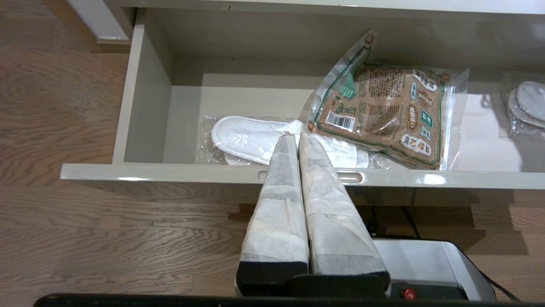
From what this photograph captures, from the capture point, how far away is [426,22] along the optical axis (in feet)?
1.481

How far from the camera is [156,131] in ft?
1.793

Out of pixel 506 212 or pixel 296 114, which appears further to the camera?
pixel 506 212

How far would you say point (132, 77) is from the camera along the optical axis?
459 millimetres

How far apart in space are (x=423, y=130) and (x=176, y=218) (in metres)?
0.810

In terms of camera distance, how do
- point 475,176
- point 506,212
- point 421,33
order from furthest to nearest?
point 506,212 > point 421,33 > point 475,176

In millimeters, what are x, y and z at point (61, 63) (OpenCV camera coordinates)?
(-838, -369, 1083)

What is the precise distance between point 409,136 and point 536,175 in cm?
20.7

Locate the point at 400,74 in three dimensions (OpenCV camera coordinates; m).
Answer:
(0.249, -0.161, 0.536)

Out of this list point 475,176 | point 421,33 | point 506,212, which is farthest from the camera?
point 506,212

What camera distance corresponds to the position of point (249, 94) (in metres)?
0.605

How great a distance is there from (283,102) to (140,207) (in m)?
0.677

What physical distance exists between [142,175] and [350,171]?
0.258 m

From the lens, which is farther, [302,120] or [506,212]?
[506,212]

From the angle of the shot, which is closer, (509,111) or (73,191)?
(509,111)

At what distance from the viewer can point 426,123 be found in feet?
1.821

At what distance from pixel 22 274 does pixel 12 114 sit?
22.87 inches

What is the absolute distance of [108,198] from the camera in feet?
3.170

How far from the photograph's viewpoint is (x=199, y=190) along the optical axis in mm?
391

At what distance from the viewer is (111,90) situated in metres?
1.066

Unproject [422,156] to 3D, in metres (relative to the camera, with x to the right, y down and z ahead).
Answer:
(0.298, -0.001, 0.545)

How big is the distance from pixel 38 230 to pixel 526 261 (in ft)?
5.462

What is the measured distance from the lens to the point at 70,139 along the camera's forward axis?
3.350 feet
